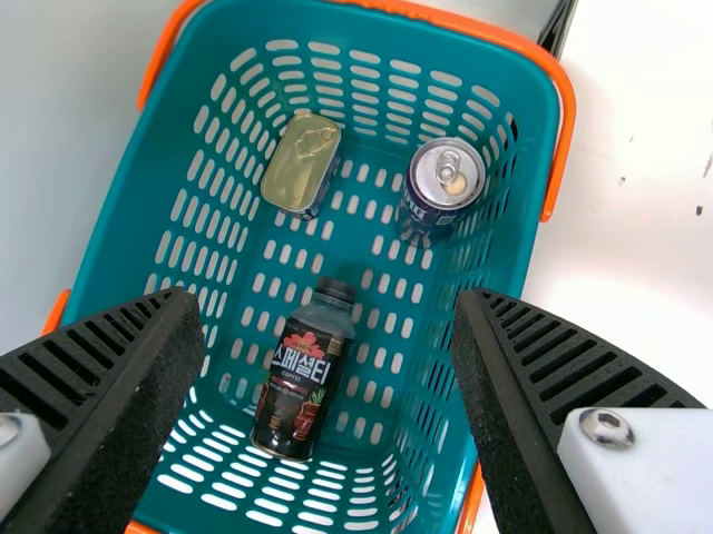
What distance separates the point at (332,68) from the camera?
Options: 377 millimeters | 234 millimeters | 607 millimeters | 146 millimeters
377 millimeters
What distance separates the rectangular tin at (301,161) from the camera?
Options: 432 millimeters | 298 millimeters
432 millimeters
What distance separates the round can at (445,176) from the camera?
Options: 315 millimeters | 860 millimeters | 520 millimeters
315 millimeters
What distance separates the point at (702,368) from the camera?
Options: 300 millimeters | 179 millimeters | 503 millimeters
300 millimeters
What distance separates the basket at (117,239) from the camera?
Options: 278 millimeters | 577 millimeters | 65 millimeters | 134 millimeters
278 millimeters
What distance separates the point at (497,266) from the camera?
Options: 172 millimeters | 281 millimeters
281 millimeters
